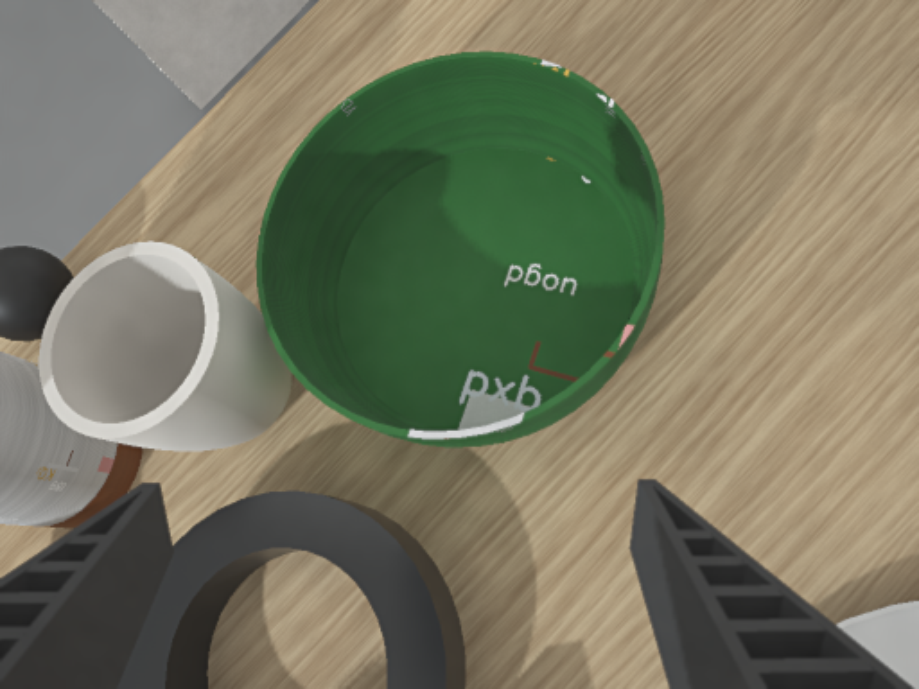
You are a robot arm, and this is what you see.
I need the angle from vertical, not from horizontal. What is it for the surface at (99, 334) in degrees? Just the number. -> 2
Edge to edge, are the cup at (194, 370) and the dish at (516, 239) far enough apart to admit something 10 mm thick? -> no
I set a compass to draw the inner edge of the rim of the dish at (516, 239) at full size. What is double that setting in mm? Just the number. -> 127
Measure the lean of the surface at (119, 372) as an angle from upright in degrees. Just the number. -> 5
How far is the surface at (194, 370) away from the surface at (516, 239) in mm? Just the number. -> 122
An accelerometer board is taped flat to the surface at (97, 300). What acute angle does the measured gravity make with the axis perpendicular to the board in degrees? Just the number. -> 89
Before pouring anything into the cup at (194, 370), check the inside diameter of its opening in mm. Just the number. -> 55
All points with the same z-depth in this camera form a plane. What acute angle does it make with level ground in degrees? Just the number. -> 22
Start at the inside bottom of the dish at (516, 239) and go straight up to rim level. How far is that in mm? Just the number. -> 45
